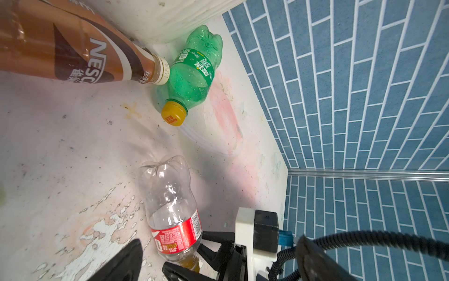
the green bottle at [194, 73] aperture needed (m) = 0.057
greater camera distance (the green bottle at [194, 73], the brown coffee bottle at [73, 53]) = green bottle
